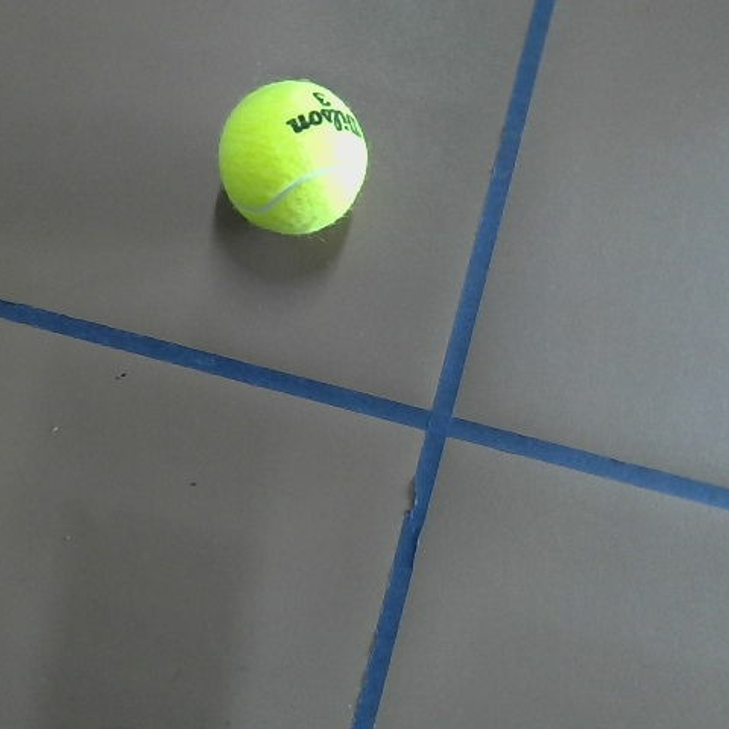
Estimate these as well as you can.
Operator: How wide is the ball @ (292, 155), so I know how far to open the claw? Answer in a sentence.
Robot: Side to side, the width of the ball @ (292, 155) is about 6.5 centimeters.
Operator: Please report the distance between the lens and the ball @ (292, 155). Answer in a sentence.
Robot: The ball @ (292, 155) is at a depth of 29.6 centimeters.
